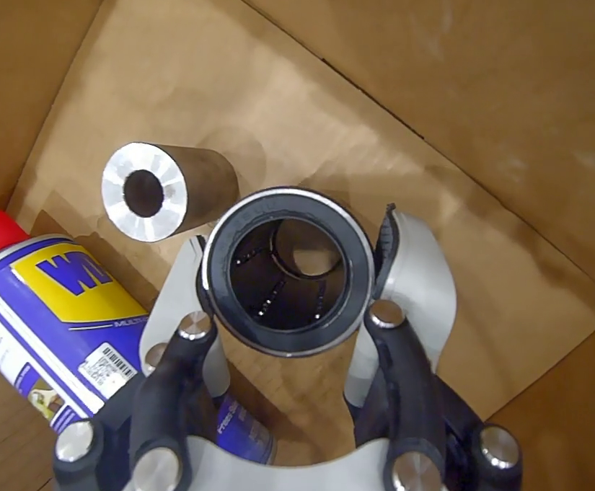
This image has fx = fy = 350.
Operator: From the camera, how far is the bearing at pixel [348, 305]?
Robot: 0.094 meters
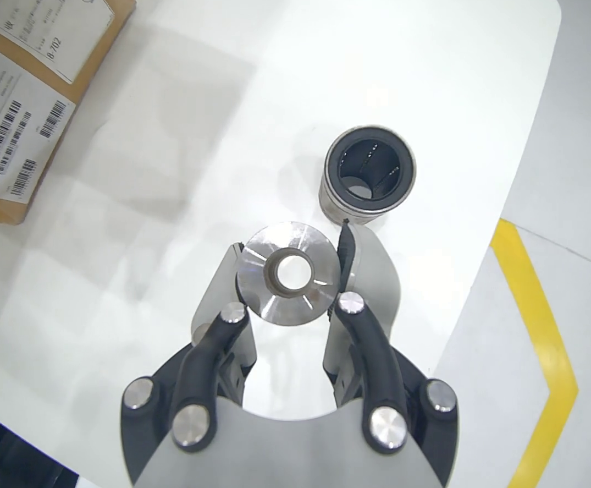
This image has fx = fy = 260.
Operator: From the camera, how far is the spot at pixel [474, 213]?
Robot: 0.210 meters
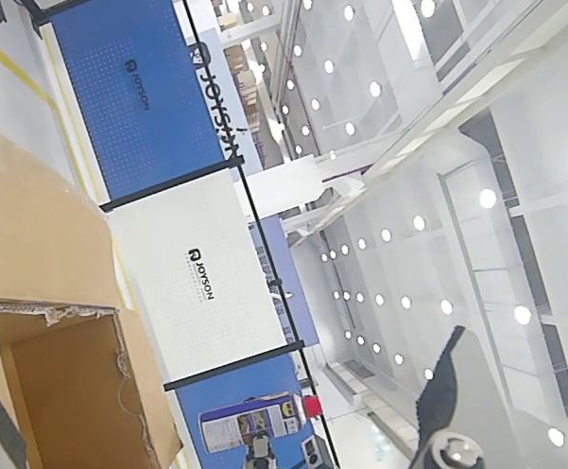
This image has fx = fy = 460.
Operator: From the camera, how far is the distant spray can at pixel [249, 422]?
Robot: 0.655 meters
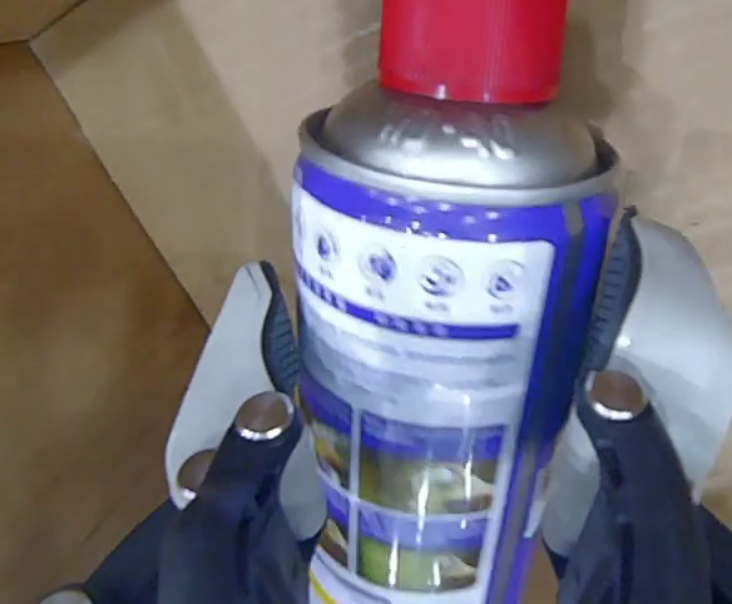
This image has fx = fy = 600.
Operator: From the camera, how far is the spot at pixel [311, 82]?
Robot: 0.153 meters
